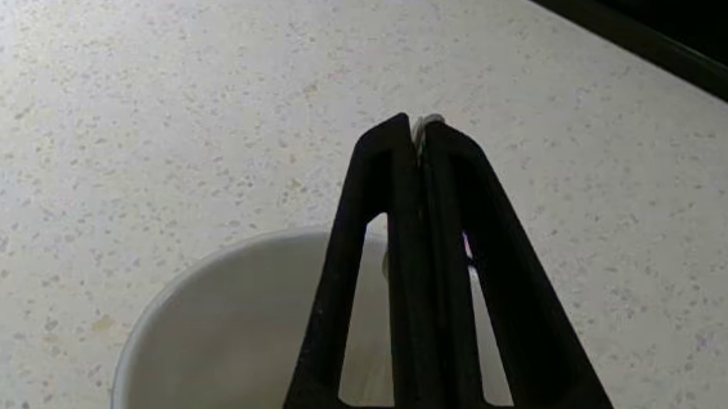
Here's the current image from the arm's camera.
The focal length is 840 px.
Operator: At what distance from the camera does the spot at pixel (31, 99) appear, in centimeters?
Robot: Approximately 38.4 cm.
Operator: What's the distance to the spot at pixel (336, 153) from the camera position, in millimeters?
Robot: 382 mm.
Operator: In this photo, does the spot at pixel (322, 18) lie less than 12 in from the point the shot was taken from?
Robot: Nope
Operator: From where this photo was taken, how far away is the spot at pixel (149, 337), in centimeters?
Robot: Around 17.8 cm.
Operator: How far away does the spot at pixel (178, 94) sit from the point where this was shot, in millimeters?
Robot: Maybe 401 mm.
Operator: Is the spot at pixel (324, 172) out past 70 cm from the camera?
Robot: Nope
